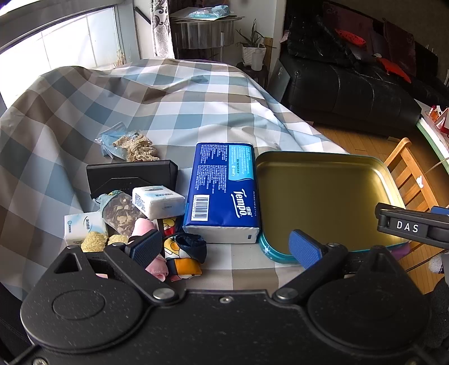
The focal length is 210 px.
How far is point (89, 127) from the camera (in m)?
0.398
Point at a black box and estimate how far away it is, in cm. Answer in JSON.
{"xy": [131, 173], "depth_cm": 31.5}
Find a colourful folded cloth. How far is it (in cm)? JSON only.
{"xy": [182, 255], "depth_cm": 24.0}
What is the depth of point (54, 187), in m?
0.281
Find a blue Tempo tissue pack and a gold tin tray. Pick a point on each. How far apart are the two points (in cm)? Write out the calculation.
Blue Tempo tissue pack: at (224, 190), depth ≈ 27.8 cm
Gold tin tray: at (331, 196), depth ≈ 34.5 cm
Difference across the image ≈ 19.2 cm
Depth difference = 34.5 − 27.8 = 6.7 cm
Straight-line distance = √(difference across the image² + depth difference²) = √(19.2² + 6.7²) = 20.3 cm
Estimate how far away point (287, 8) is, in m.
0.853
